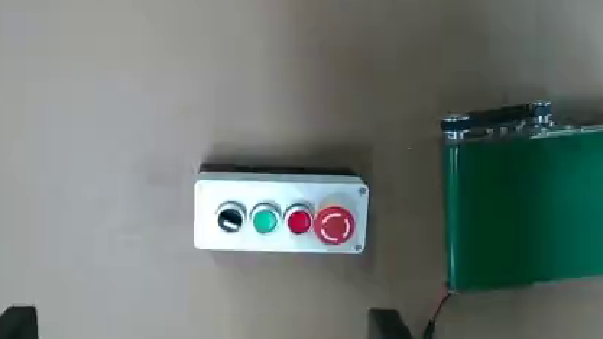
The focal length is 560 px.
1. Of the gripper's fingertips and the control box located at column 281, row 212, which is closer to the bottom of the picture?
the gripper's fingertips
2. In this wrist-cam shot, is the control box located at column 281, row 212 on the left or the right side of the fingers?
right
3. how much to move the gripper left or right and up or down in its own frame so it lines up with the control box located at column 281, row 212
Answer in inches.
right by 1.8, then down by 2.9
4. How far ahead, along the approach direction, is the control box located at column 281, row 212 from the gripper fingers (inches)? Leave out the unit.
15.1
